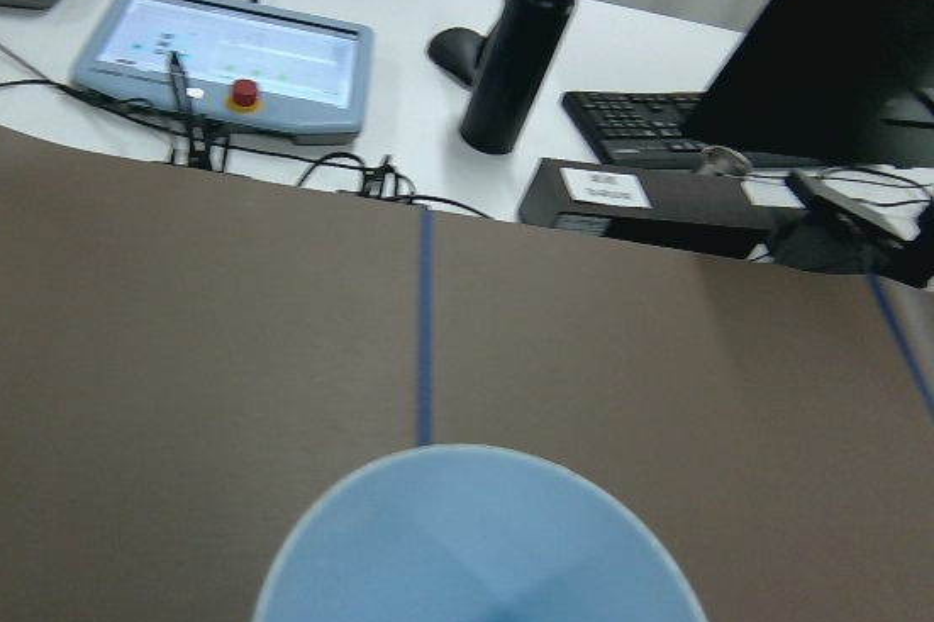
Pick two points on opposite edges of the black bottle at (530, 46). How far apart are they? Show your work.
Real size ~ 6.3 cm
Opposite edges: (493, 30), (551, 55)
Apparent size = sqrt((551 - 493)**2 + (55 - 30)**2) = 63 px
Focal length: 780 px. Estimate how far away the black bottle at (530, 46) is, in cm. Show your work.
Distance = focal length * real size / apparent size = 780 * 6.3 / 63 = 78.0 cm
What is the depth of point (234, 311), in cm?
50.7
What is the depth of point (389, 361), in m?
0.506
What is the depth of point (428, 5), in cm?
107.5
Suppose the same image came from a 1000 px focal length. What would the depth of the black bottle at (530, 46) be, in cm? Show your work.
Distance = focal length * real size / apparent size = 1000 * 6.3 / 63 = 100.0 cm
